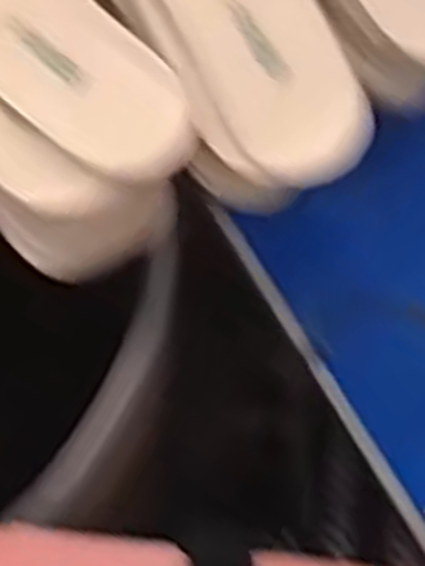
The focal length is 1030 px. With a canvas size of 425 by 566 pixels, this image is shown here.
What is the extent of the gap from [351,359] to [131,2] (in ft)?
0.699

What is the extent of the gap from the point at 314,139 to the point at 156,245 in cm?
10.4

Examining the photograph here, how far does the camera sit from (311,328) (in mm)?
536

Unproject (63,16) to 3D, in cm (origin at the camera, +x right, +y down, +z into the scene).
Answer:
(-7.0, -12.6, 47.7)

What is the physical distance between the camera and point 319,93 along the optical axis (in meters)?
0.481

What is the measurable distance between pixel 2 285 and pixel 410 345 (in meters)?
0.443

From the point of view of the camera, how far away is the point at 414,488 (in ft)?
1.696

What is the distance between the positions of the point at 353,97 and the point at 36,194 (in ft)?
0.506

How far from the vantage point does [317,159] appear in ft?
1.564

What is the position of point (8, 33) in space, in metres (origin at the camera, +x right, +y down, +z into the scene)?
(-0.096, -0.118, 0.477)

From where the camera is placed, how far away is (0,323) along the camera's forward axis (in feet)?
2.934

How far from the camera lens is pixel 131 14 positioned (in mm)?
504

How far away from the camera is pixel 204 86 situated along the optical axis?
0.487 m

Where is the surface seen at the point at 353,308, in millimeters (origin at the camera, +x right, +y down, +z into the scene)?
(73, 13, 542)

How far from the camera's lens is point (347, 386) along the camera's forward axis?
0.533m

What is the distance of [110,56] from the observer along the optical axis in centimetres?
47.1
